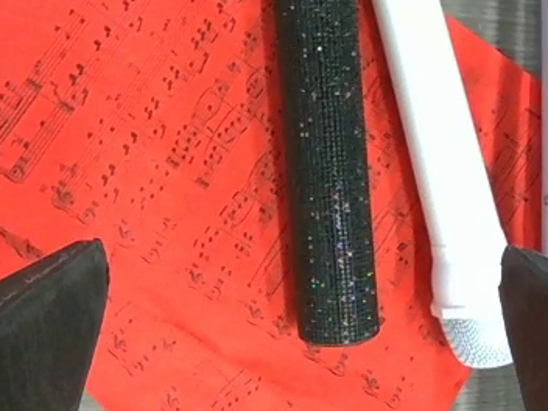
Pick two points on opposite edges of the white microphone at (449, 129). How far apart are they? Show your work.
Real size ≈ 3.2 cm
Opposite edges: (406, 138), (474, 125)
Size in the image = sqrt((474 - 406)^2 + (138 - 125)^2) = 69 px
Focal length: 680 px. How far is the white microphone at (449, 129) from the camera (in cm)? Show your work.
Distance from the camera = focal length * real size / size in the image = 680 * 3.2 / 69 = 31.5 cm
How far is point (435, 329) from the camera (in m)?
0.35
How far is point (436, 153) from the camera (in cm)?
32.2
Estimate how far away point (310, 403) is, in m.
0.33
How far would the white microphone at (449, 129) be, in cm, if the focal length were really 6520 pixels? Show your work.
Distance from the camera = focal length * real size / size in the image = 6520 * 3.2 / 69 = 302.4 cm
